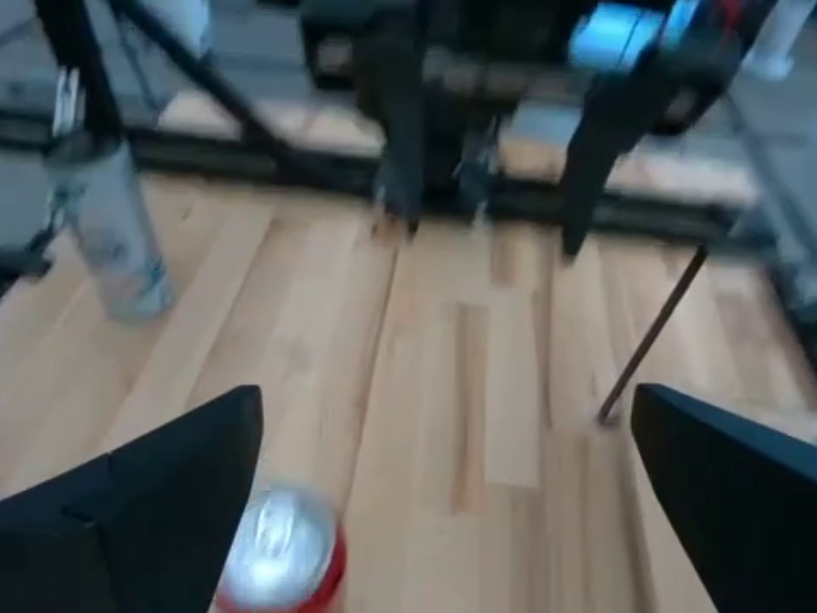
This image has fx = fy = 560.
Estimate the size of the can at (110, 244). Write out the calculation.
True size ≈ 15.5 cm
Edge pixels: (76, 133), (134, 320)
Size in pixels = sqrt((134 - 76)^2 + (320 - 133)^2) = 196 px
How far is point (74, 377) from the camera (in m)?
0.433
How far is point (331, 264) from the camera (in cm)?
54.2
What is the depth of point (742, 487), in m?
0.077
